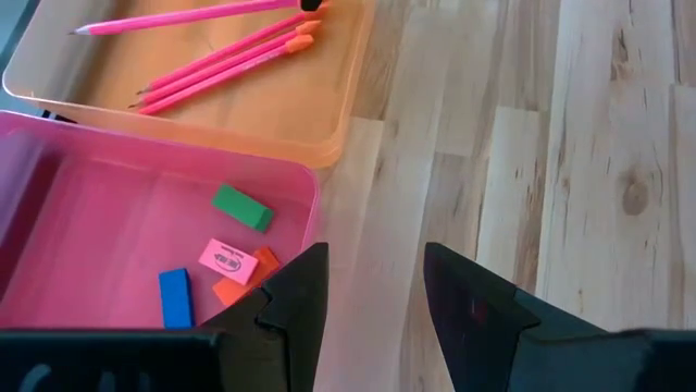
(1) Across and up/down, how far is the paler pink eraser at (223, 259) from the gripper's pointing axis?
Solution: The in-plane displacement from the gripper axis to the paler pink eraser at (223, 259) amounts to 0.105 m left and 0.076 m down.
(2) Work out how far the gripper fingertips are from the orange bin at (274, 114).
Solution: The orange bin at (274, 114) sits 0.226 m from the gripper's fingertips.
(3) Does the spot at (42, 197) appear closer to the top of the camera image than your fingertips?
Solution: Yes.
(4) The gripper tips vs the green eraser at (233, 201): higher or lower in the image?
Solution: The gripper tips are lower in the image.
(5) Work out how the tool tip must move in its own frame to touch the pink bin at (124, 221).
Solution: Measured from the fingertips in the gripper's frame, the pink bin at (124, 221) lies 0.197 m left, 0.060 m down and 0.168 m forward.
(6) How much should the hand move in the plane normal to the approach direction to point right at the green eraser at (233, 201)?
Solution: The alignment correction needed for the green eraser at (233, 201) in the gripper's frame is 0.103 m left and 0.041 m down.
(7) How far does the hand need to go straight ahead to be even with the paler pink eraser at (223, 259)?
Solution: The forward offset of the paler pink eraser at (223, 259) from the gripper's fingertips along the approach axis is 0.133 m.
